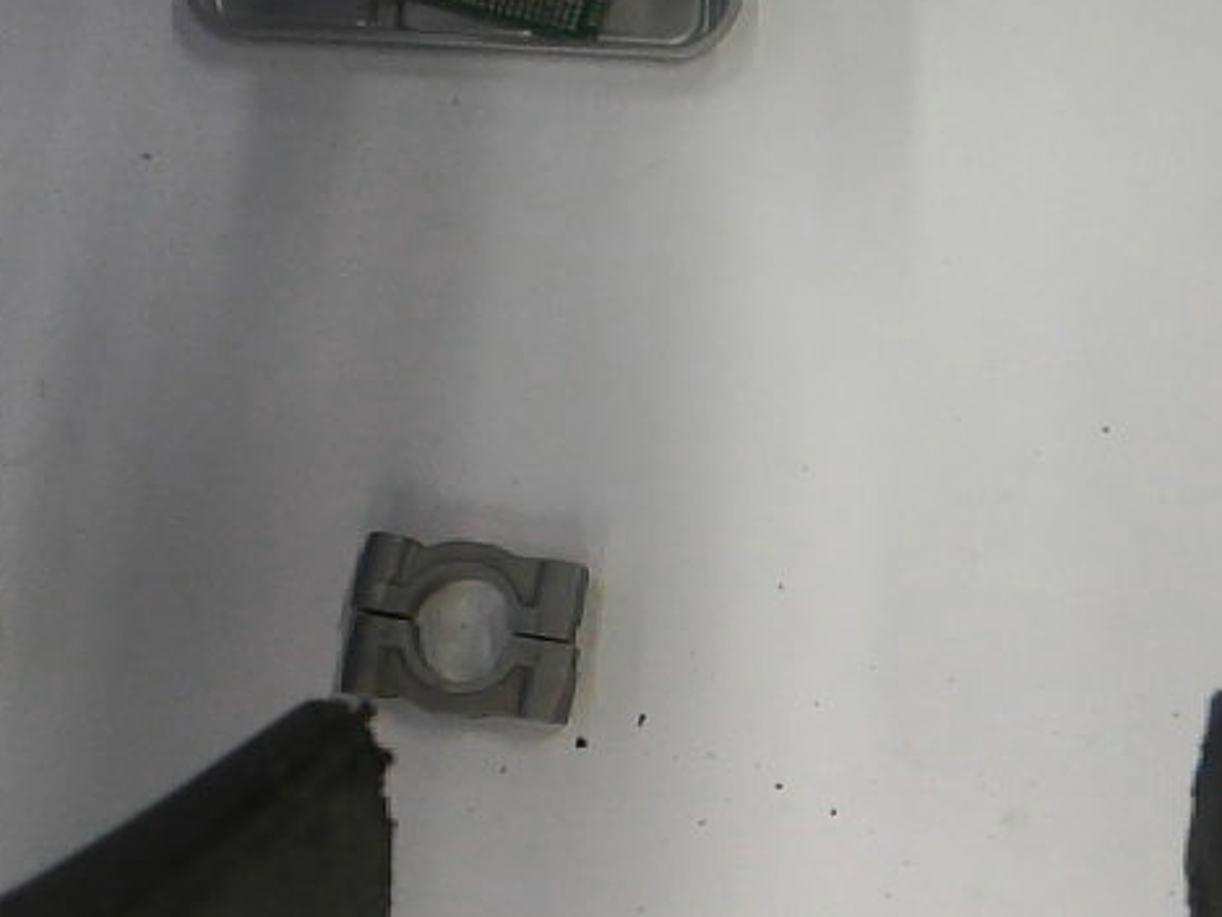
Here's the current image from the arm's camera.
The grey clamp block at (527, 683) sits 29 cm from the camera.
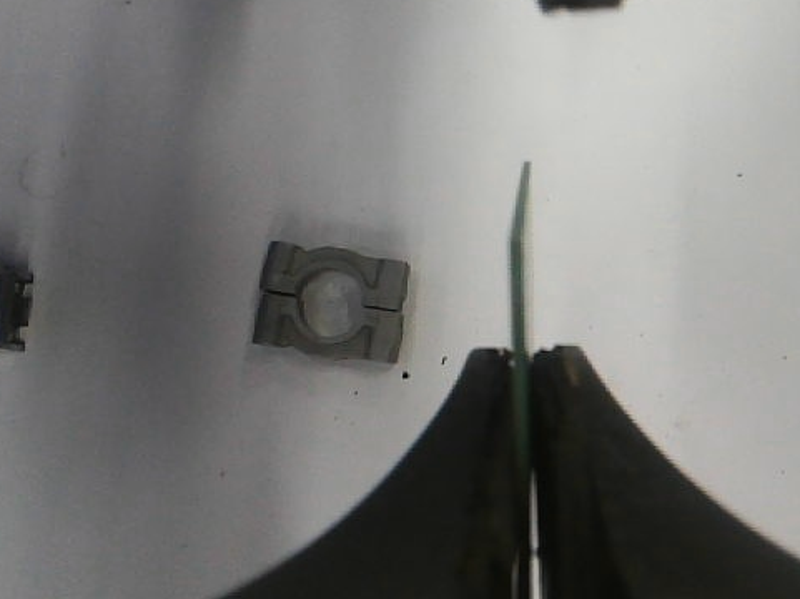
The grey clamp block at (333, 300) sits 30 cm from the camera.
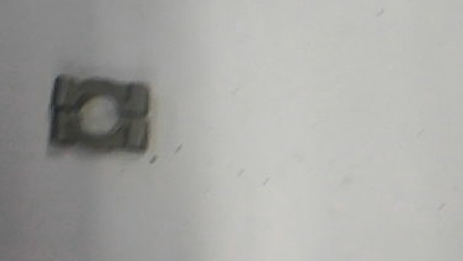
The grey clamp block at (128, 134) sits 32 cm from the camera.
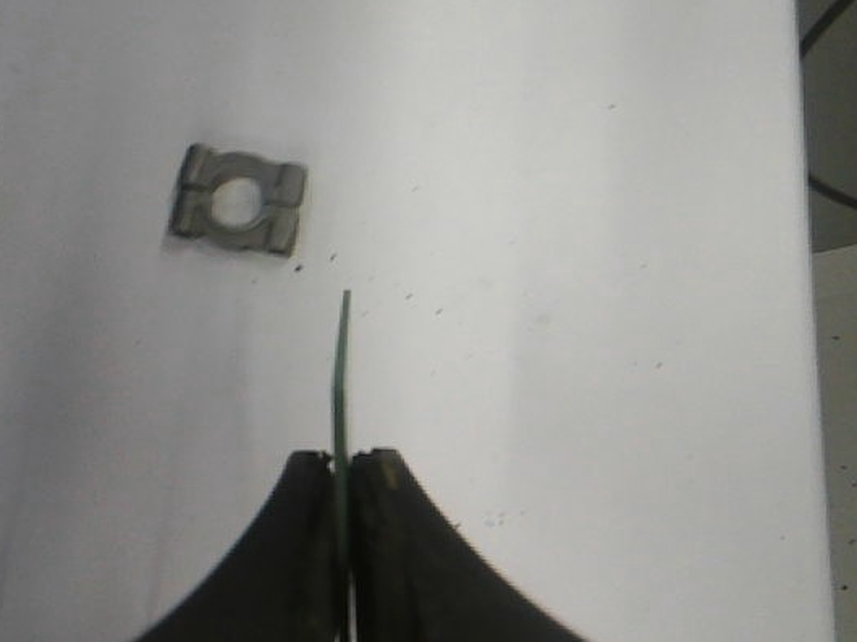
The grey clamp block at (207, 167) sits 33 cm from the camera.
